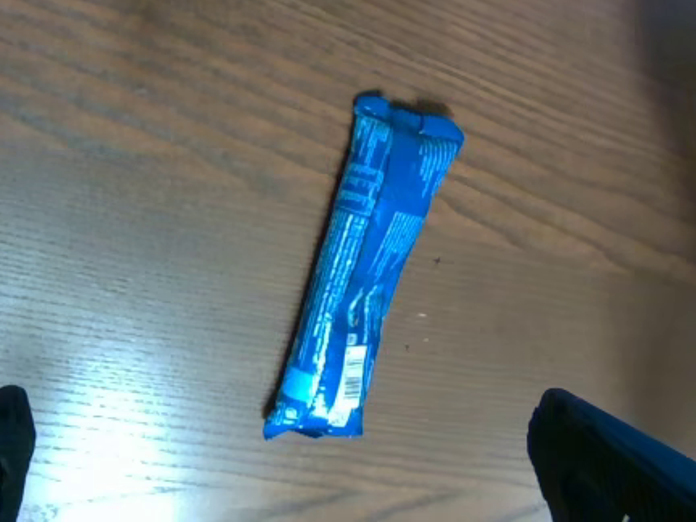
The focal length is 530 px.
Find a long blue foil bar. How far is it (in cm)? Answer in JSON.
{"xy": [408, 142], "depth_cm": 26.9}
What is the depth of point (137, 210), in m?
0.27
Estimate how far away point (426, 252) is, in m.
0.32
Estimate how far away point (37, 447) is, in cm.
28.0
